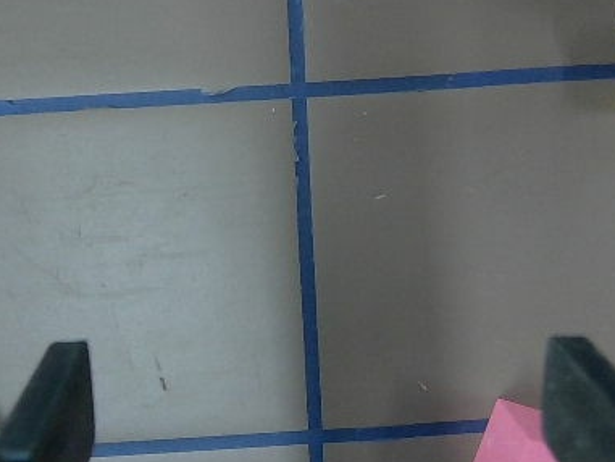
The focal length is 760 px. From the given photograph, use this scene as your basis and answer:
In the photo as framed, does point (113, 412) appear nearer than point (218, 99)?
No

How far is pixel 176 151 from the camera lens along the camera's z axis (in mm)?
484

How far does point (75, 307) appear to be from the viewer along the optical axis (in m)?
0.50

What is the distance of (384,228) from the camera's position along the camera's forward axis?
50.3 centimetres

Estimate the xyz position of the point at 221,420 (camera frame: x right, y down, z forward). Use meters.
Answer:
(-0.058, 0.128, 0.520)

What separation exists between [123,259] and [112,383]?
0.09 metres

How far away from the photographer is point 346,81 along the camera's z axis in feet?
1.59

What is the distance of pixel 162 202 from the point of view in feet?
1.61

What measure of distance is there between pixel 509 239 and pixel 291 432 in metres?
0.20

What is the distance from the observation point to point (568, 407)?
0.14 m

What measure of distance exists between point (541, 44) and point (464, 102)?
62 mm

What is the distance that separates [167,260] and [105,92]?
11.7 centimetres

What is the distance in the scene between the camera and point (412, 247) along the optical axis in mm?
507

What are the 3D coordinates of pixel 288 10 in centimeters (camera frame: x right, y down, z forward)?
(-1.2, -14.0, 47.2)

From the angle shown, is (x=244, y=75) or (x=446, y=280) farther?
(x=446, y=280)

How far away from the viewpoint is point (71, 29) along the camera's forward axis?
0.47 m

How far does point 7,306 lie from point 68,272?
0.155ft

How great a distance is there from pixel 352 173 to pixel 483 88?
10.1 centimetres

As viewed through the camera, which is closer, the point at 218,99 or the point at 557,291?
the point at 218,99

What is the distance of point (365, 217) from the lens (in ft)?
1.64

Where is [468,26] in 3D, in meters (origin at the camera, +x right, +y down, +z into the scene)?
(0.104, -0.131, 0.482)
